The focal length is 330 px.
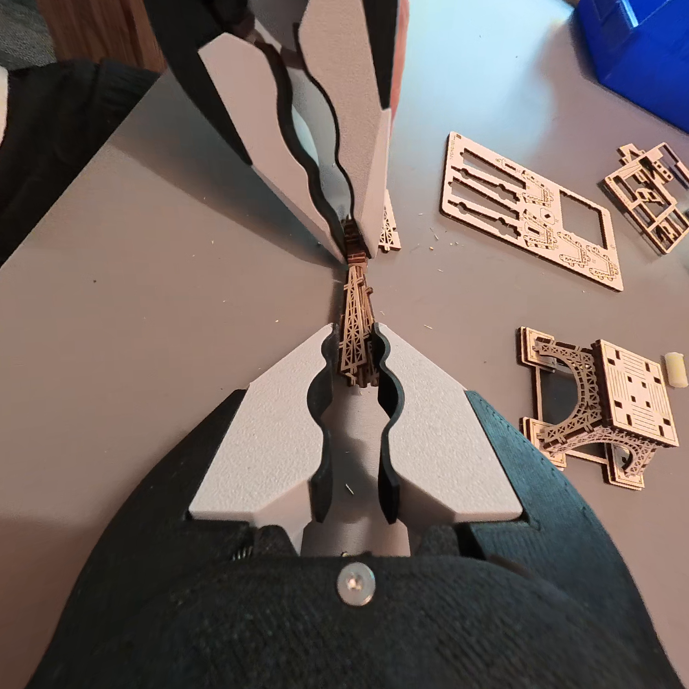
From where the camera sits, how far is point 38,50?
3.456 feet

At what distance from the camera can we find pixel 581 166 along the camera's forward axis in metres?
0.312

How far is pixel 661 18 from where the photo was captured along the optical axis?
33.7cm

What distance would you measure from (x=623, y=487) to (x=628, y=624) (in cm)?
19.1

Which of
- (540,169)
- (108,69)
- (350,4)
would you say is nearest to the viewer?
(350,4)

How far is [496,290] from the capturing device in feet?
0.708

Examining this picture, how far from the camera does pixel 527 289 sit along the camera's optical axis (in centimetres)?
22.5

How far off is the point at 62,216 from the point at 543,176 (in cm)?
33.9

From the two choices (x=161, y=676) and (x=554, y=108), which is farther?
(x=554, y=108)

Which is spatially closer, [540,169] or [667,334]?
[667,334]

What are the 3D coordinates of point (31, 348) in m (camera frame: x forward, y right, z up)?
(0.129, -0.118, -0.002)

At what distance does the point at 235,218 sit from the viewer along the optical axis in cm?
17.8

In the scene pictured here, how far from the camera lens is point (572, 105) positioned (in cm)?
35.5

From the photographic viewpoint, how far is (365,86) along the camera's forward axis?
0.129 meters

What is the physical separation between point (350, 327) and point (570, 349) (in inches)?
5.16

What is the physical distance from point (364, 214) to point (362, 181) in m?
0.014

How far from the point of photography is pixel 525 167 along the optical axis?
0.282m

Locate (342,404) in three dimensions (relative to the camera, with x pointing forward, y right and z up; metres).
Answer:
(0.156, 0.000, -0.029)

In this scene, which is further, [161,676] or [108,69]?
[108,69]

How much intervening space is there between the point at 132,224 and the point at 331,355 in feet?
0.390

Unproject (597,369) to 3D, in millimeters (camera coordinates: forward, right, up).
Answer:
(167, 134, -13)

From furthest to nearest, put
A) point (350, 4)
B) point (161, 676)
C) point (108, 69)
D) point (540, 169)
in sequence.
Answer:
1. point (540, 169)
2. point (108, 69)
3. point (350, 4)
4. point (161, 676)

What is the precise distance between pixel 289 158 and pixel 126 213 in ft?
0.269
